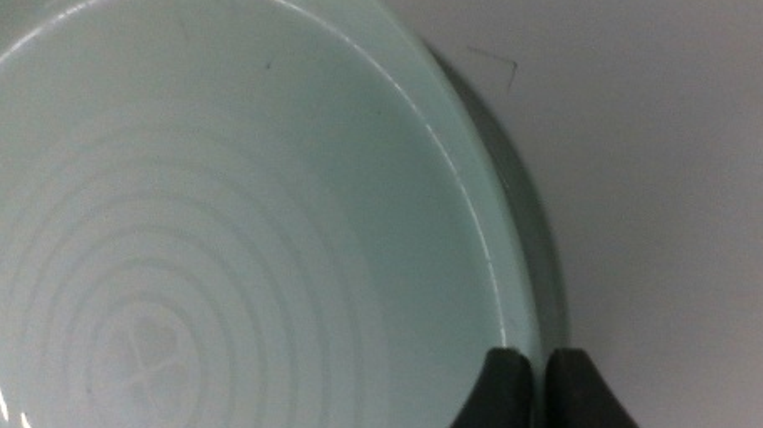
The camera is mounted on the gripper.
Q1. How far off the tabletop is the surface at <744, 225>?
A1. 0.0 cm.

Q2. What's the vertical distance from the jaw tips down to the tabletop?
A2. 6.8 cm.

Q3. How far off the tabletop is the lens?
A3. 18.6 cm.

